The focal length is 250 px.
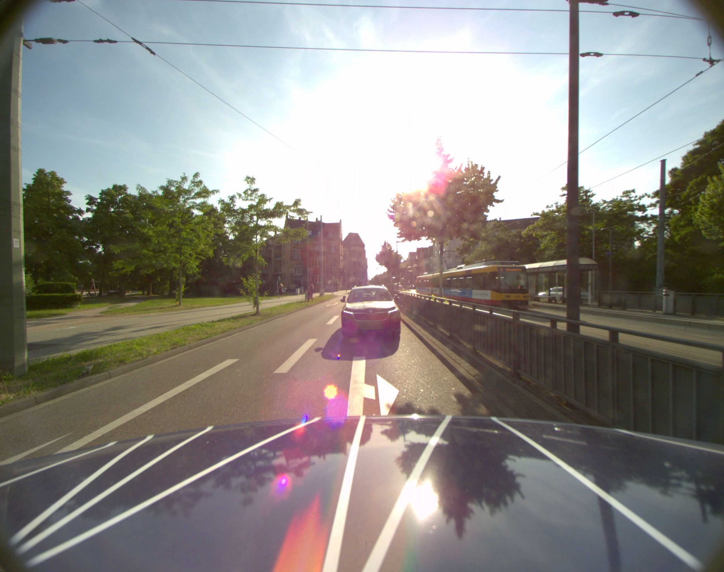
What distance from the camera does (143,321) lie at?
11.4 metres

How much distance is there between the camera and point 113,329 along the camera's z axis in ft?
31.1

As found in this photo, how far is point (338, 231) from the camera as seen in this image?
64199 millimetres

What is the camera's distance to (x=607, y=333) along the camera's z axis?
29.1ft

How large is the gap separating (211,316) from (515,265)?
1846 cm

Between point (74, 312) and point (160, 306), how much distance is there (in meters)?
4.23

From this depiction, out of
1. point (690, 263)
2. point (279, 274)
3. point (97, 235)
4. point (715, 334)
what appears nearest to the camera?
point (715, 334)

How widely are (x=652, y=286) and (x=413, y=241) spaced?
25267 millimetres

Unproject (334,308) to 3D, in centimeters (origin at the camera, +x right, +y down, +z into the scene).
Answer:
(-221, 149, 1920)

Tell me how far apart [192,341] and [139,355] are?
154cm

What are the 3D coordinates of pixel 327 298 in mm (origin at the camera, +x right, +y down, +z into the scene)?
(-4351, 1224, 30944)

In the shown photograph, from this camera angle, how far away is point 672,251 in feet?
77.2

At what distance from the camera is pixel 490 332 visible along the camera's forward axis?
4270mm

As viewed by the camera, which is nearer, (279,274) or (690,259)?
(690,259)

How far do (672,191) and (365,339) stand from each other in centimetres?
3493

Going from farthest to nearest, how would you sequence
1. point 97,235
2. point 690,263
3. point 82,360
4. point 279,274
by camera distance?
point 279,274 > point 97,235 > point 690,263 > point 82,360

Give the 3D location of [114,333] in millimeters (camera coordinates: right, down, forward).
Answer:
(-8539, 1541, 8703)

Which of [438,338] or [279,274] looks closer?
[438,338]

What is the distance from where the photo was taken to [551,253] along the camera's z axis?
2869 centimetres

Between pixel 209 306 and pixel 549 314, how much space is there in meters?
22.2

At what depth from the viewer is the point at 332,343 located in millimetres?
7536

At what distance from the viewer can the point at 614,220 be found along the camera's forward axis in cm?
2486

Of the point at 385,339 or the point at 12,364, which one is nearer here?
the point at 12,364
